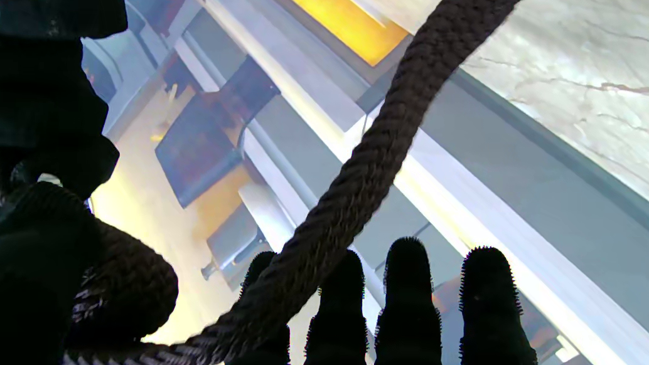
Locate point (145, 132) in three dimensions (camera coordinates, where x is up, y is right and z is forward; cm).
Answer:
(9.7, -35.5, 69.6)

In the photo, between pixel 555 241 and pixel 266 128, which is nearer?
pixel 555 241

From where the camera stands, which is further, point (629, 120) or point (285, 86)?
point (285, 86)

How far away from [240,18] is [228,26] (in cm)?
2.6

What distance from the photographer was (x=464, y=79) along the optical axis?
421 millimetres

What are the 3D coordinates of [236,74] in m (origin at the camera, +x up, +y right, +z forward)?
(0.186, -0.151, 0.613)

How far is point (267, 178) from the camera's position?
1.666ft

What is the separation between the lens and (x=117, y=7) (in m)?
0.135

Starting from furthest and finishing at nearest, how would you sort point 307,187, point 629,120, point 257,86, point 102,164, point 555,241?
point 257,86
point 307,187
point 555,241
point 629,120
point 102,164

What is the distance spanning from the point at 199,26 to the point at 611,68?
0.701 meters

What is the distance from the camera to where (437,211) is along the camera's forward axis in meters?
0.384

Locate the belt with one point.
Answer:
(371,165)

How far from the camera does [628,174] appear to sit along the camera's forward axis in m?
0.295

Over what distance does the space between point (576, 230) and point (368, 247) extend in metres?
0.211

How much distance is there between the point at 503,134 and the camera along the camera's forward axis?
38.2 centimetres

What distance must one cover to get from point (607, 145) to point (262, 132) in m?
0.424

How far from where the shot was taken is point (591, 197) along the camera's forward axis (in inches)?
12.88

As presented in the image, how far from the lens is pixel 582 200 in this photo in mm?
329
